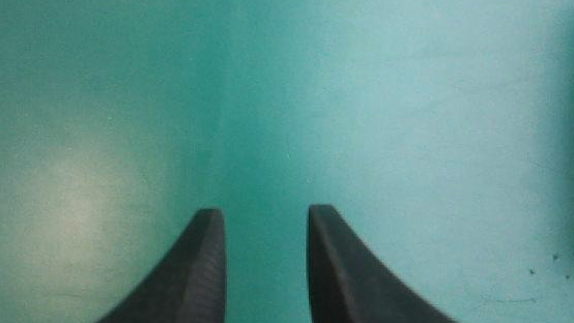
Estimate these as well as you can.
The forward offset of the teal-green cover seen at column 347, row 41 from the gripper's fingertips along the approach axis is 6 in.
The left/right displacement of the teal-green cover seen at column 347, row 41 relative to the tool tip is 2 in right.
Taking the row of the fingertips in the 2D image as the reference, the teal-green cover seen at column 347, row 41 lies above it.
